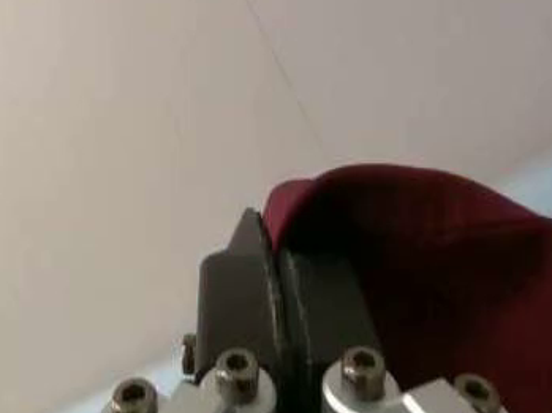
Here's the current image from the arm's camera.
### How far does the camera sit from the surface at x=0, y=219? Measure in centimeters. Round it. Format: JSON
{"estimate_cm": 101}

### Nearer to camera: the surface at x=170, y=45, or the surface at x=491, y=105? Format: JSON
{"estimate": "surface at x=491, y=105"}

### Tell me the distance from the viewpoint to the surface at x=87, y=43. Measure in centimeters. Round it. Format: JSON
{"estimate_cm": 75}

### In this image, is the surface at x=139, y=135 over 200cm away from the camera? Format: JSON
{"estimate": false}

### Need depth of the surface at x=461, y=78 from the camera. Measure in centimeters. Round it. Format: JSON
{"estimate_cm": 56}

